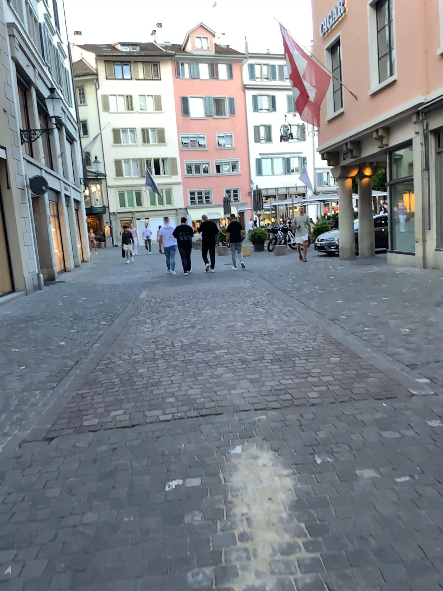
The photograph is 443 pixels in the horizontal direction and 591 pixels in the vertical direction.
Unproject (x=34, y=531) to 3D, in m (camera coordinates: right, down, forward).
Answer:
(-0.83, 1.08, 2.19)

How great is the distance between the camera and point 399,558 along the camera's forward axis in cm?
178

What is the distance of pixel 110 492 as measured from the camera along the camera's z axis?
2.45 meters

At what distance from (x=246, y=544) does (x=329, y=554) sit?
32 cm

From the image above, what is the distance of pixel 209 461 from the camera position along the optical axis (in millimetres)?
2645

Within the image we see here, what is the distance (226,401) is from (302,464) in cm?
111

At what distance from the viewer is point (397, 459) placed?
2.50 metres

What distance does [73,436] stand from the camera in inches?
127

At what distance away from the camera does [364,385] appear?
367 cm

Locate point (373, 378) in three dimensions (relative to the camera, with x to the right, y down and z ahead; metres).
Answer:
(1.19, 0.69, 3.82)

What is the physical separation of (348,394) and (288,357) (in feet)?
3.71

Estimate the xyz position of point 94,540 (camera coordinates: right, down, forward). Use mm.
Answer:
(-529, 1055, 2066)

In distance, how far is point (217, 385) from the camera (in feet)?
13.0

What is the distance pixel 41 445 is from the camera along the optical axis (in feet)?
10.3

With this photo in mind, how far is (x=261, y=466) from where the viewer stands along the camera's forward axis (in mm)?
2541

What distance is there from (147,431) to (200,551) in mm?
1297
